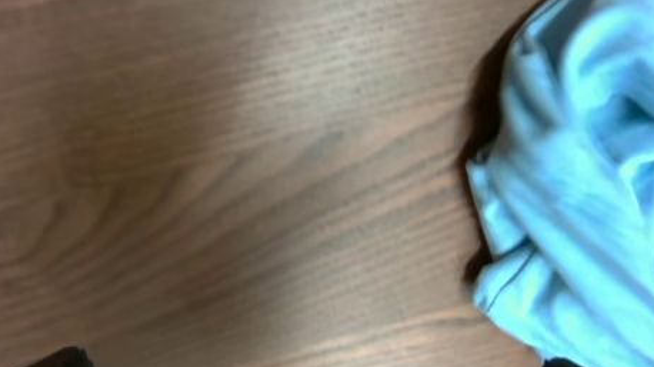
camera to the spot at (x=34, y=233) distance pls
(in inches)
Estimated at 9.1in.

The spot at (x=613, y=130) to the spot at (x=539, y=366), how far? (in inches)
approx 6.1in

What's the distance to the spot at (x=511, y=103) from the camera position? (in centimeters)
The camera is 24.3cm from the spot at (x=511, y=103).

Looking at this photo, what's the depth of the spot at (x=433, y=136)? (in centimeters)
25.3cm, roughly.

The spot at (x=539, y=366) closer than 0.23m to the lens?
no

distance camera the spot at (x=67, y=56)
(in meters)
Roughly 0.219m from the viewpoint.

